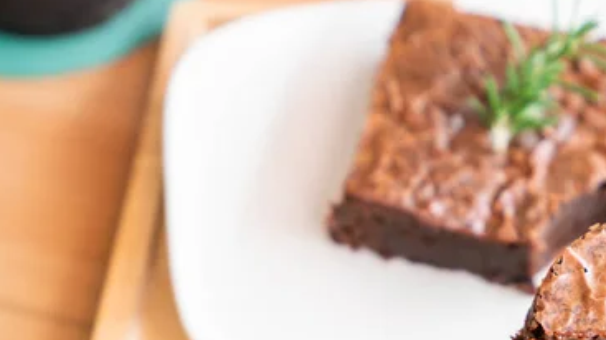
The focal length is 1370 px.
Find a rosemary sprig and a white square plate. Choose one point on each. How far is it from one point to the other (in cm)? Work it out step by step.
Rosemary sprig: at (539, 81), depth ≈ 37.2 cm
White square plate: at (397, 307), depth ≈ 37.3 cm
Difference in the image plane ≈ 7.3 cm
Depth difference = 37.3 − 37.2 = 0.1 cm
Straight-line distance = √(difference in the image plane² + depth difference²) = √(7.3² + 0.1²) = 7.3 cm
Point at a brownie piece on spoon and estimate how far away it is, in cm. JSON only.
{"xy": [588, 306], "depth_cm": 28.8}
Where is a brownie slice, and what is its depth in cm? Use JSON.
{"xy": [458, 165], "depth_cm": 37.2}
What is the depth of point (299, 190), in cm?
39.3
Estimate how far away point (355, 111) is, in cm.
41.0
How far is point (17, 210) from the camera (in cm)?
39.1
